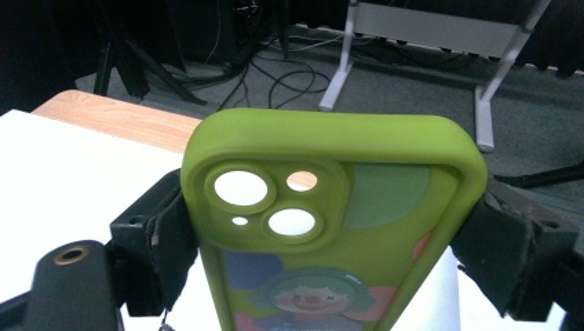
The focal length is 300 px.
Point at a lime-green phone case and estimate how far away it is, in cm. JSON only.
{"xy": [322, 248], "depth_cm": 8.8}
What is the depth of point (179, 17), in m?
1.443
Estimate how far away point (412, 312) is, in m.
0.286
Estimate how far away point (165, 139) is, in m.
0.483
